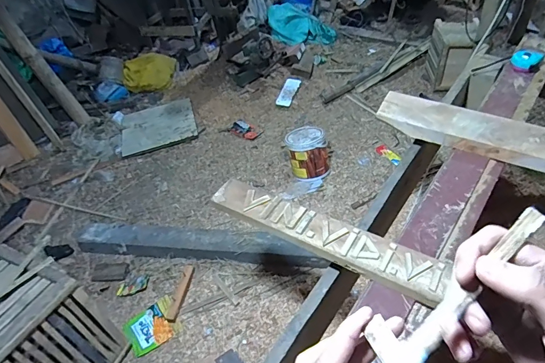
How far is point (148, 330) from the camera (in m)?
1.33
